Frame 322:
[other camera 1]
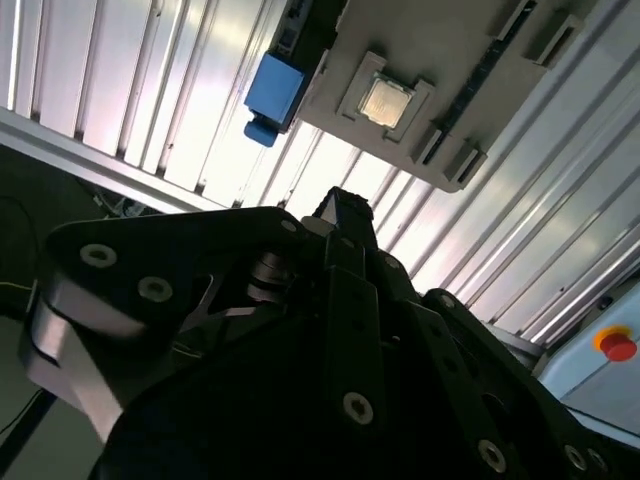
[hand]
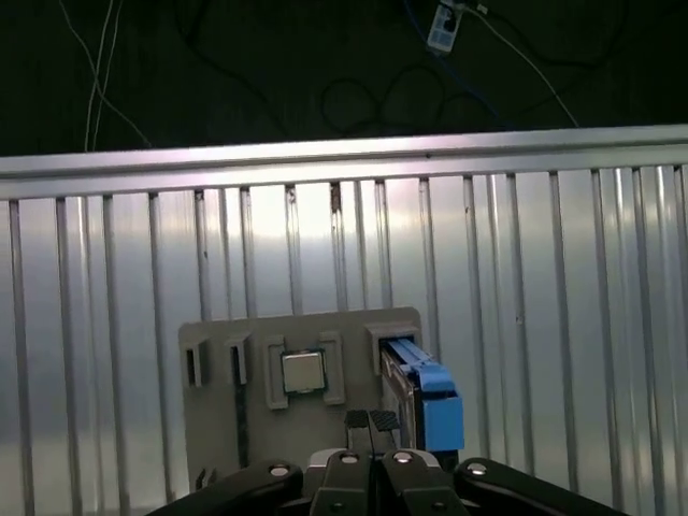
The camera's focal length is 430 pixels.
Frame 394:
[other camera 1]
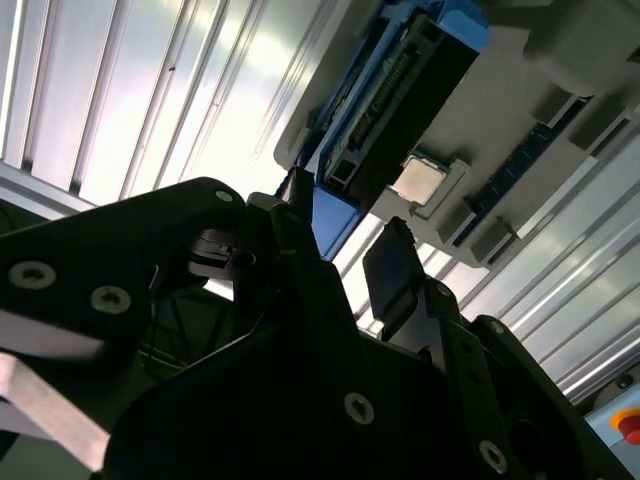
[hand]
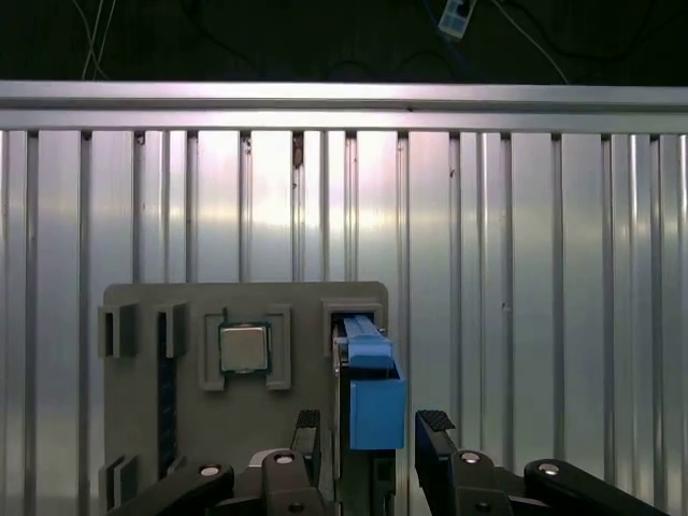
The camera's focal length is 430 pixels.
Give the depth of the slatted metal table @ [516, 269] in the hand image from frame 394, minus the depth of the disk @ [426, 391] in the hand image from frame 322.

4 inches.

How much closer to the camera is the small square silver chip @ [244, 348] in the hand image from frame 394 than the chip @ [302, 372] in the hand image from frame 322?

2 inches.

